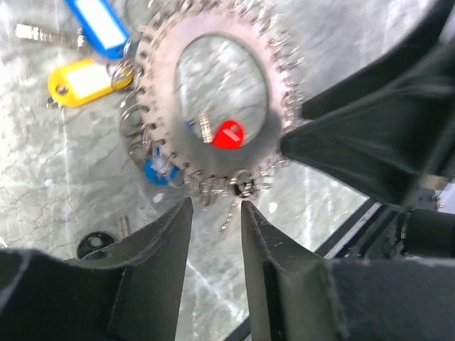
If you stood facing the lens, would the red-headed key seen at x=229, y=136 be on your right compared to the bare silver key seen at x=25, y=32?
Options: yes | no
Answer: no
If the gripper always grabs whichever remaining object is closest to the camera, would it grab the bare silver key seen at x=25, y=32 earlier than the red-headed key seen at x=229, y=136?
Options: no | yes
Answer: yes
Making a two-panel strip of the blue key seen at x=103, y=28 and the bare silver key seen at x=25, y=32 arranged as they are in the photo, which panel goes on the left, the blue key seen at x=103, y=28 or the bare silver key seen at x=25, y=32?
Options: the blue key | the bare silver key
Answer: the bare silver key
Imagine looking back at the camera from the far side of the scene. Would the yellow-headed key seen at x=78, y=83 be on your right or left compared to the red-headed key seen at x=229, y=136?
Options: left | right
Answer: right
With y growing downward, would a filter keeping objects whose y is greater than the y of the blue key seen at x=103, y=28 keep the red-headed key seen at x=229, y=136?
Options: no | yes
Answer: yes
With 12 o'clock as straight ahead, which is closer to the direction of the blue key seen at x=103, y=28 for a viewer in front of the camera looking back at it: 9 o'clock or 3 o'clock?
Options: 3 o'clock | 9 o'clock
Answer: 3 o'clock
